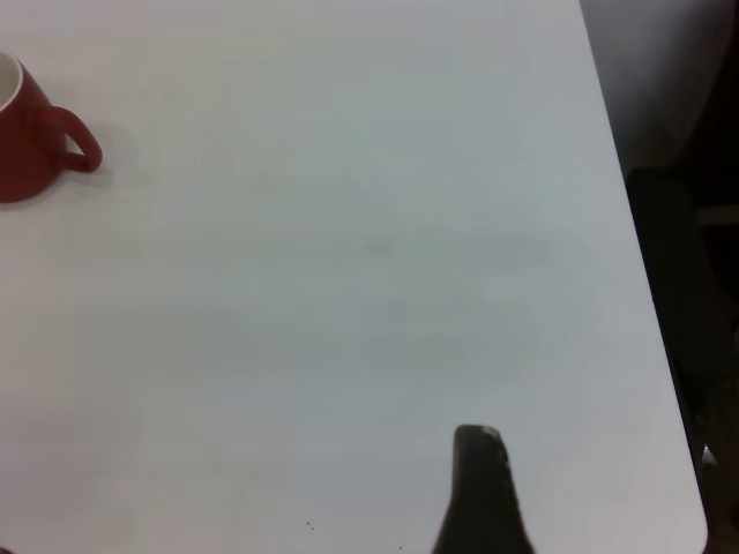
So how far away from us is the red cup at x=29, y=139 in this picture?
about 49.6 centimetres

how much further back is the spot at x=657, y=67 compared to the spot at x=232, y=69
about 30.7 centimetres

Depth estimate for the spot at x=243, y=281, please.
about 51.8 centimetres

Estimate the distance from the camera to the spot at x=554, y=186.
about 56.7 centimetres

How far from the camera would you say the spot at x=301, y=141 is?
about 58.2 centimetres

